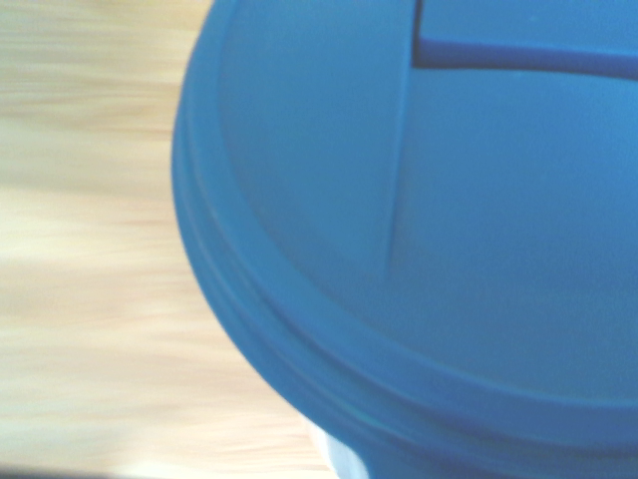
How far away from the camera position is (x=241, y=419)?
41.9 centimetres

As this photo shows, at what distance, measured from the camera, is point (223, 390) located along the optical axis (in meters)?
0.423

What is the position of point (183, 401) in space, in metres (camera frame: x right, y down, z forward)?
(-0.094, 0.116, 0.419)

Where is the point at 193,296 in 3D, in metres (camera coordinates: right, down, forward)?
(-0.092, 0.046, 0.440)

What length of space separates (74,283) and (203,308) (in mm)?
94

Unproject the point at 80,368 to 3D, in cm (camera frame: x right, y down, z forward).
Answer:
(-16.5, 9.3, 42.0)

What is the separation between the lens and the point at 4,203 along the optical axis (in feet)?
1.473

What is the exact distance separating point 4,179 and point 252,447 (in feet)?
0.879

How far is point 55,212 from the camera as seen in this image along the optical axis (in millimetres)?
450

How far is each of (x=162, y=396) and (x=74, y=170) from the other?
18.3 cm

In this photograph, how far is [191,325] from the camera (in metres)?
0.434

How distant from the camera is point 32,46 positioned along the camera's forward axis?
1.587ft

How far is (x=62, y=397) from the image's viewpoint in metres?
0.414

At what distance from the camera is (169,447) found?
0.410 metres

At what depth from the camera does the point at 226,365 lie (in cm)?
42.8

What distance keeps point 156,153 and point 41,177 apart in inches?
3.34

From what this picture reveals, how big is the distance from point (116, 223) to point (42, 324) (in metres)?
0.087

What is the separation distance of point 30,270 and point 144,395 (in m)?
0.122

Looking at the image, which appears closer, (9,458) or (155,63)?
(9,458)
